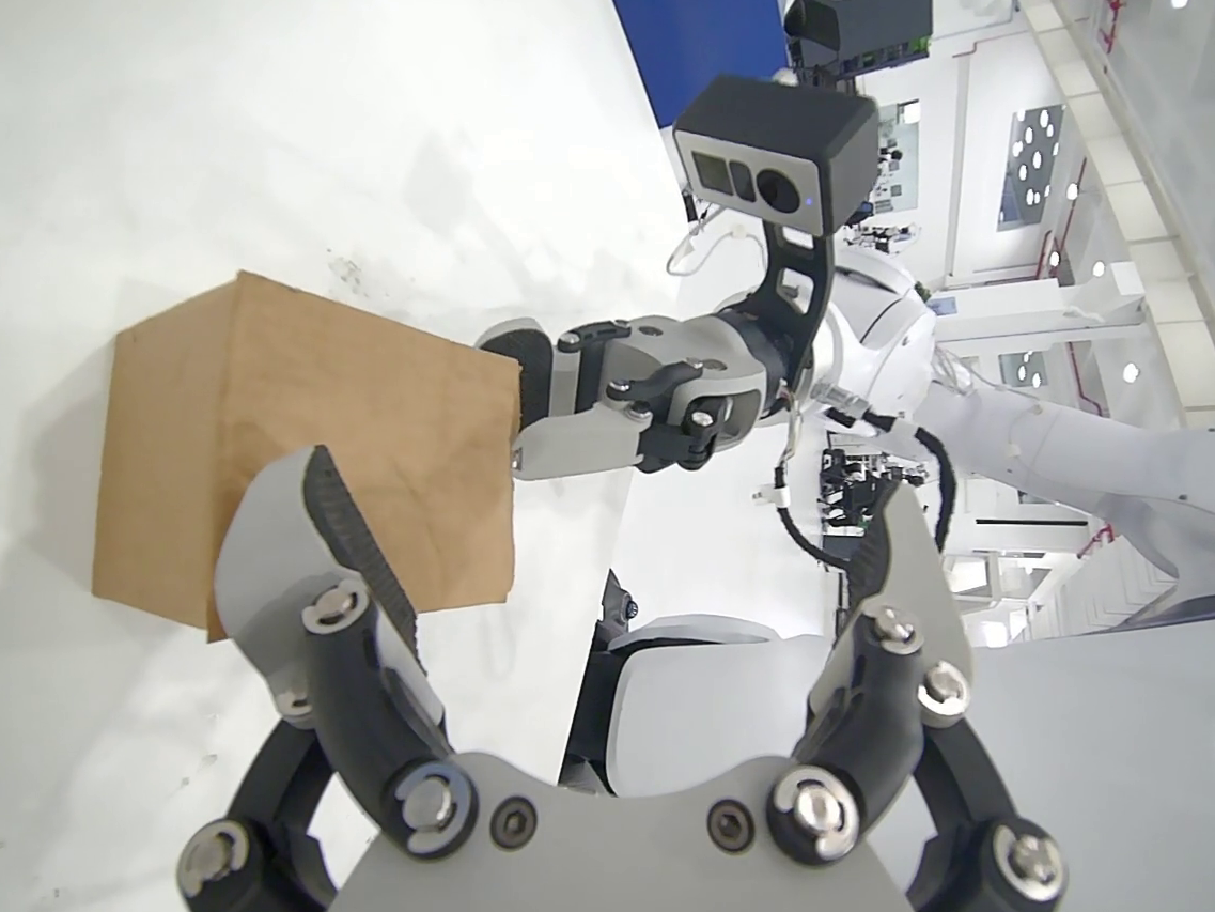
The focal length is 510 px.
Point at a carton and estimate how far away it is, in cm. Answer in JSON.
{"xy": [306, 415], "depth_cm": 12.0}
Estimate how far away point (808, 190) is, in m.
0.159
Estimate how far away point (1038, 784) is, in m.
0.325
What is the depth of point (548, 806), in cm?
6.0
